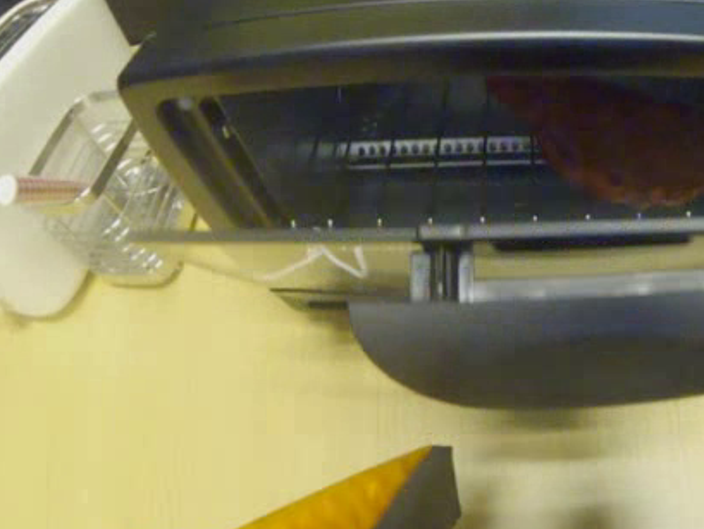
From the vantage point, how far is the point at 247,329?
0.301 metres

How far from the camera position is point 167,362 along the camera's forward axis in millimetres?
306

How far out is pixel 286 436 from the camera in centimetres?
26.2

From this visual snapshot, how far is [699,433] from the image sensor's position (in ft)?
0.657

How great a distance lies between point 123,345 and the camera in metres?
0.323

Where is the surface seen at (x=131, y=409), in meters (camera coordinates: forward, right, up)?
(0.297, -0.137, -0.094)

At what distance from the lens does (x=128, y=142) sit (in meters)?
0.307

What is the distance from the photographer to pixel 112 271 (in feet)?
1.145

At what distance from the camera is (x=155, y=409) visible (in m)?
0.292

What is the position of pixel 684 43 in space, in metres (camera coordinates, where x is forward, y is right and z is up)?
(0.105, 0.077, 0.062)

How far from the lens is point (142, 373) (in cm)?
30.7

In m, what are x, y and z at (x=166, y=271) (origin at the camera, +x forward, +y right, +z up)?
(0.336, -0.119, -0.007)
